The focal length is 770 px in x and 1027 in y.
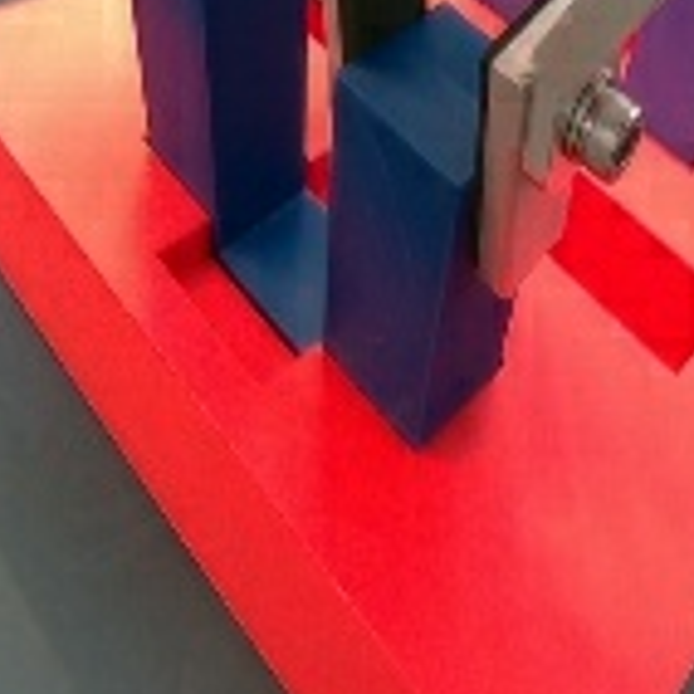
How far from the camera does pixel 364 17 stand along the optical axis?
135 millimetres

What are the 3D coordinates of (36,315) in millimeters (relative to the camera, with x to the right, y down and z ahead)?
(-93, -7, 235)

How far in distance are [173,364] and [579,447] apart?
3.66 inches

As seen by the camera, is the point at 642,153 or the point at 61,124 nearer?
the point at 61,124

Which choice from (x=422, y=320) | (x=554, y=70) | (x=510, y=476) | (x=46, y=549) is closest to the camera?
(x=554, y=70)

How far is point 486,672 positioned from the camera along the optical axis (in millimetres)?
142

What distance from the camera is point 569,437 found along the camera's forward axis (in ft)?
0.57

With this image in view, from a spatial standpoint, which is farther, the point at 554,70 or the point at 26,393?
the point at 26,393

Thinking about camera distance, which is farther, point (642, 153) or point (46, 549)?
point (642, 153)

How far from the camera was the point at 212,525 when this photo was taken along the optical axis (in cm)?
18.6

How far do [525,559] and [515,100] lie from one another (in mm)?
77

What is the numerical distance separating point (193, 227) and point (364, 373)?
0.06 meters

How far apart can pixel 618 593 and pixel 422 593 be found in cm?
4.1

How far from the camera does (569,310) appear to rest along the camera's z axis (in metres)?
0.20

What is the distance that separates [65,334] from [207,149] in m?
0.07

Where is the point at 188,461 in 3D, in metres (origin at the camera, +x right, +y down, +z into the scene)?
(-0.037, 0.020, 0.184)

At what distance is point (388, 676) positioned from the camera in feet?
0.47

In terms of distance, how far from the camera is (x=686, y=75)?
0.763ft

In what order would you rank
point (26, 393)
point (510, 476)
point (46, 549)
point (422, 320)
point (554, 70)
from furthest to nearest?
point (26, 393), point (46, 549), point (510, 476), point (422, 320), point (554, 70)

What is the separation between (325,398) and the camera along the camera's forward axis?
171mm

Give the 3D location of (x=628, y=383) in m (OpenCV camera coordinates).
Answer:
(0.070, 0.007, 0.186)

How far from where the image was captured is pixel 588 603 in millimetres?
152

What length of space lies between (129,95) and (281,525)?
0.373 feet
